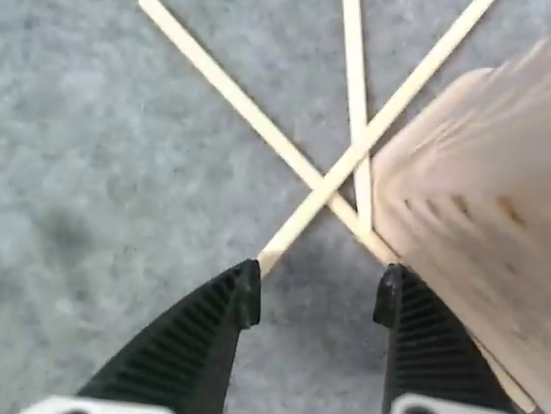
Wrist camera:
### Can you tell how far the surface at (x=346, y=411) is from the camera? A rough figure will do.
Approx. 6 inches

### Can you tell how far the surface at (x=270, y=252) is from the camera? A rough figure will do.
Approx. 6 inches

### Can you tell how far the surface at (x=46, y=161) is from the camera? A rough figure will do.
Approx. 6 inches

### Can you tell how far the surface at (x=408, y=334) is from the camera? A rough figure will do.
Approx. 4 inches

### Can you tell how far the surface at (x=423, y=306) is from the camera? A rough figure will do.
Approx. 4 inches

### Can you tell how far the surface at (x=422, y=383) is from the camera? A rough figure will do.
Approx. 3 inches

